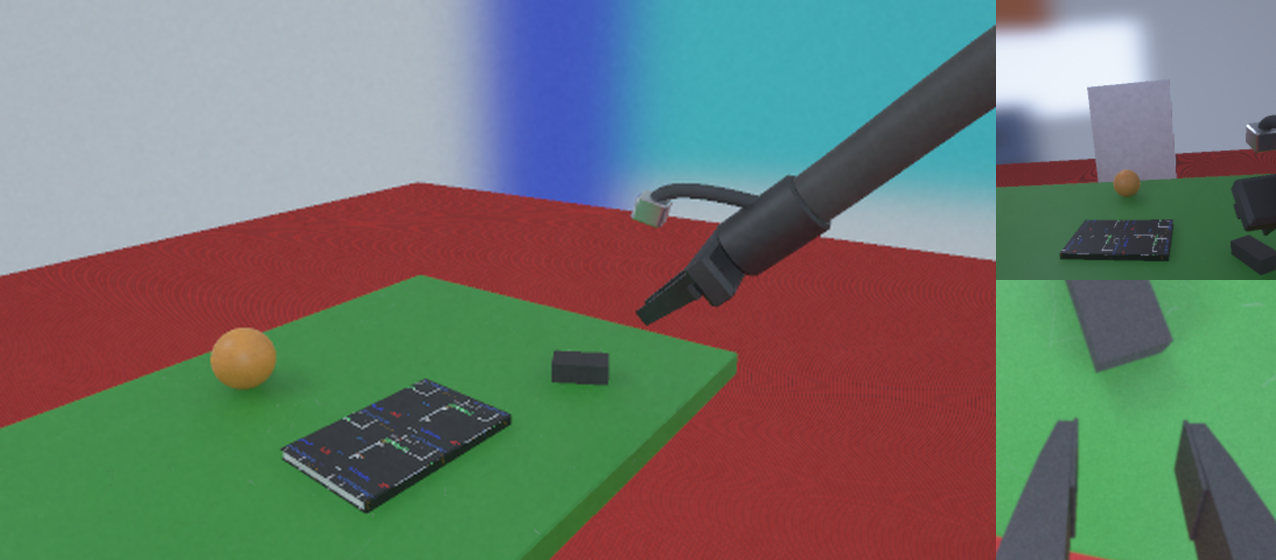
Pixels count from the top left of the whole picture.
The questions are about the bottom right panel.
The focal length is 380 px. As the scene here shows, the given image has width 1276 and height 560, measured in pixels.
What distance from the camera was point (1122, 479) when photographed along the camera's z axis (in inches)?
7.36

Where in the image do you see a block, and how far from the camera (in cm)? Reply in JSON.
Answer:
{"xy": [1113, 299], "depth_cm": 17.0}

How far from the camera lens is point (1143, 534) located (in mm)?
187

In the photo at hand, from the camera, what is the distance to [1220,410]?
0.198 meters

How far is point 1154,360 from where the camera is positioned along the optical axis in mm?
194
